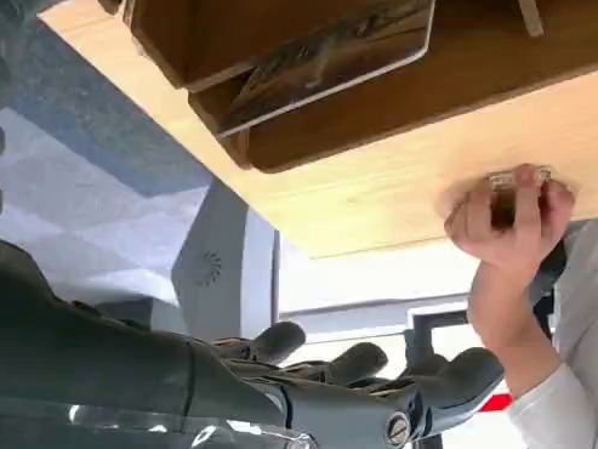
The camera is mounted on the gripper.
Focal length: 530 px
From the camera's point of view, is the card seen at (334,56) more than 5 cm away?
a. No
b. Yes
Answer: b
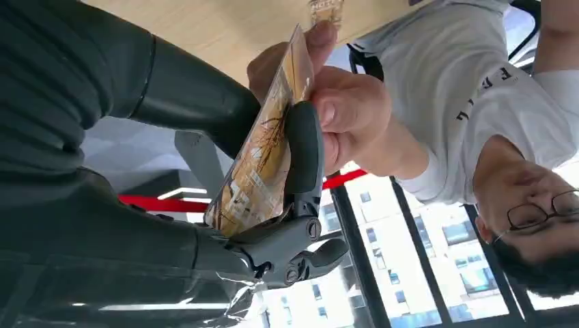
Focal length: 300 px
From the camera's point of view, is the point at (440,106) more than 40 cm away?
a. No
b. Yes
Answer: b
